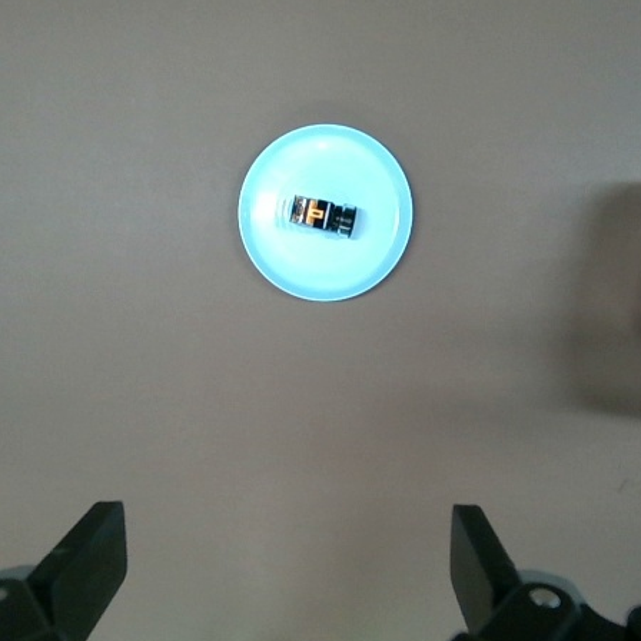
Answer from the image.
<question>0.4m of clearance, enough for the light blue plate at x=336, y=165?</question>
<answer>yep</answer>
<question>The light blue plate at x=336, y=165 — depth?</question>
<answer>Around 59.5cm.</answer>
